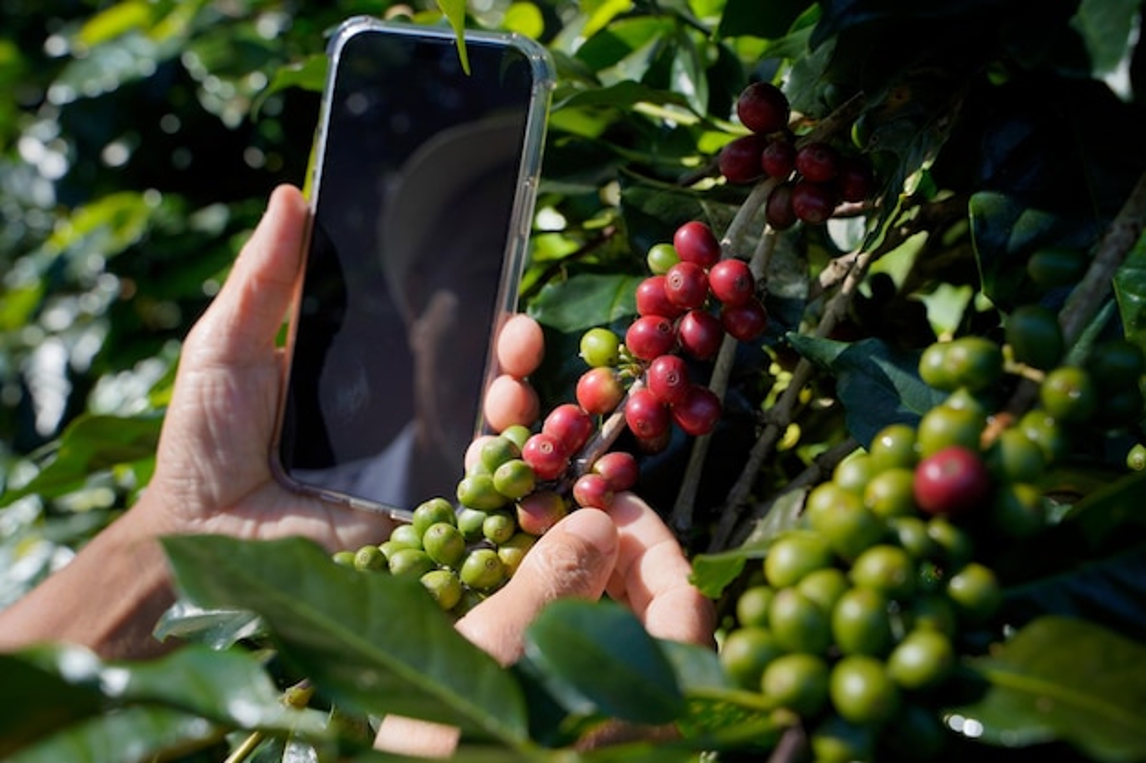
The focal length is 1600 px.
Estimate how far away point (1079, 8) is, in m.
0.344
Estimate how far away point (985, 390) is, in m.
0.339
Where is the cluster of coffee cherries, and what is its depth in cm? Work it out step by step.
Location: (497, 511)
Edge pixels: (361, 569), (625, 452)
Span in the image = √((625 − 361)² + (569 − 452)²) = 289 px
True span ≈ 7.6 cm
Depth = focal length × true span / span in the image = 1600 × 7.6 / 289 = 42.1 cm
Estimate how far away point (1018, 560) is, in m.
0.329
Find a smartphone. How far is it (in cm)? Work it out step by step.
Location: (409, 257)
Edge pixels: (357, 505), (449, 33)
Span in the image = √((449 − 357)² + (505 − 33)²) = 481 px
True span ≈ 16.0 cm
Depth = focal length × true span / span in the image = 1600 × 16.0 / 481 = 53.2 cm
